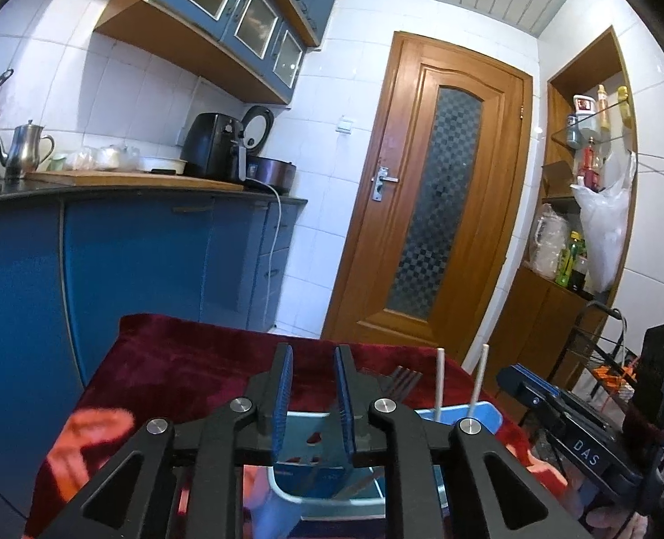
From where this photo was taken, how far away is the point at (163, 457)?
5.0 centimeters

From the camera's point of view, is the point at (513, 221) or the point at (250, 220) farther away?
The point at (513, 221)

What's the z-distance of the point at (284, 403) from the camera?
8.7 centimeters

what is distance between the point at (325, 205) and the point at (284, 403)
142.7 centimeters

